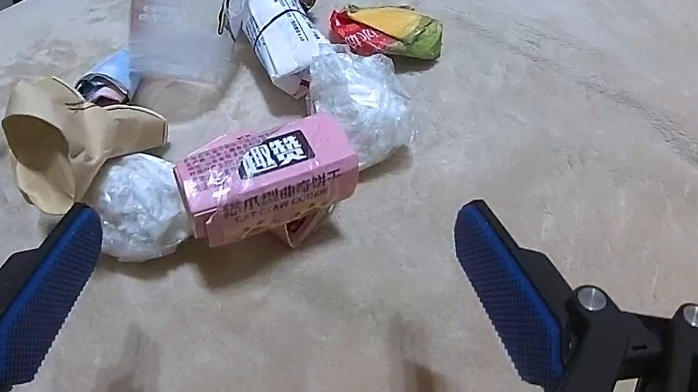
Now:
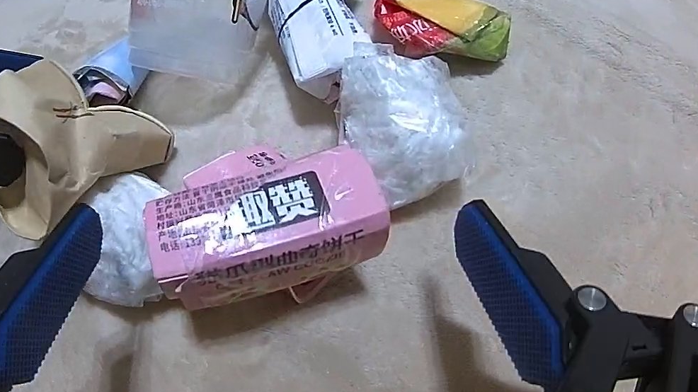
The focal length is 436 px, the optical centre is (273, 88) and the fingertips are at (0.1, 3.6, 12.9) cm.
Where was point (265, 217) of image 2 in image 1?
[269, 162]
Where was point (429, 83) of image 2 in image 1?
[378, 73]
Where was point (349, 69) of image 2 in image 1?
[316, 65]
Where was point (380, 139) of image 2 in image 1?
[343, 115]
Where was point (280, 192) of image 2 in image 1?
[278, 145]
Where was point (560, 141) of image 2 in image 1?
[488, 117]
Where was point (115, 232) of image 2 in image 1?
[136, 193]
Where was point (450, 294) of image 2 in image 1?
[411, 231]
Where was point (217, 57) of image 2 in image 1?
[207, 63]
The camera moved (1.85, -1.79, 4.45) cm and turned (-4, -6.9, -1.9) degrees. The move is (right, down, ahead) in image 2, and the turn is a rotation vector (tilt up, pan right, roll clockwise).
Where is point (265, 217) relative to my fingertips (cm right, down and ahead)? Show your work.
Match in image 1: (269, 162)
Lens distortion: small
Corrected for the turn = (269, 162) rotated by (4, 6.9, 1.9) degrees = (320, 132)
Shift in y = 132 - 217 = -85 px
Pixels from centre = 132 - 88 = 44 px
Depth = (focal length × move down - pixels from centre × move ahead) / shift = (436 × (-1.79) - 44 × 4.45) / (-85) = (-780.44 - 195.8) / (-85) = -976.24 / (-85) = 11.5 cm
Right of the camera = (x - centre x) × depth / focal length = (265 - 273) × 11.5 / 436 = -0.2 cm
Down from the camera = (y - centre y) × depth / focal length = (217 - 88) × 11.5 / 436 = 3.4 cm
Offset = (right, down, depth) - fingertips = (-0.2, 3.4, 11.5) - (0.1, 3.6, 12.9) = (-0.3, -0.2, -1.4) cm
Would the fingertips close on that exact spot? yes
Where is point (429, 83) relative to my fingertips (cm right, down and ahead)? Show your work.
Match in image 1: (378, 73)
Lens distortion: small
Corrected for the turn = (378, 73) rotated by (4, 6.9, 1.9) degrees = (437, 46)
Shift in y = 46 - 83 = -37 px
Pixels from centre = 46 - 88 = -42 px
Depth = (focal length × move down - pixels from centre × move ahead) / shift = (436 × (-1.79) - (-42) × 4.45) / (-37) = (-780.44 - (-186.9)) / (-37) = -593.54 / (-37) = 16.0 cm
Right of the camera ≈ 6.0 cm
Down from the camera ≈ -0.2 cm
Offset = (right, down, depth) - fingertips = (6.0, -0.2, 16.0) - (0.1, 3.6, 12.9) = (5.9, -3.8, 3.1) cm
Would the fingertips close on that exact spot? no
